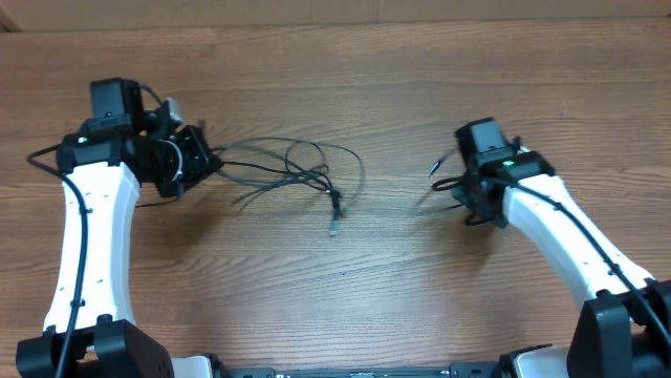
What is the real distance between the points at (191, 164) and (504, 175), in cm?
42.0
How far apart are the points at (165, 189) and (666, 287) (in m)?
0.615
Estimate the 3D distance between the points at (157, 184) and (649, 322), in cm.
63.2
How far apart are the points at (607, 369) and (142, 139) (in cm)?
53.0
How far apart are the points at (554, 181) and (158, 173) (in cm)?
49.4
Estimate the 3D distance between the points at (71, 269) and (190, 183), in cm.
27.4
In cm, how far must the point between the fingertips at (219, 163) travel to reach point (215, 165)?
3.1
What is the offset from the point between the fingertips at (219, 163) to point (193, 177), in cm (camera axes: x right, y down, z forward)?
-1.8, 2.6, -8.1
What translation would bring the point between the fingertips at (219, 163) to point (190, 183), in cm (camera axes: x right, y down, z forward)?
-2.3, 3.3, -8.3
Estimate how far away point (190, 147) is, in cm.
67.6
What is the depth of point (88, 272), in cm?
43.3
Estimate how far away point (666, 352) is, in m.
0.442
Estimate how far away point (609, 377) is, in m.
0.423
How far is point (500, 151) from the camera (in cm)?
65.4
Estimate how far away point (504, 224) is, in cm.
75.6
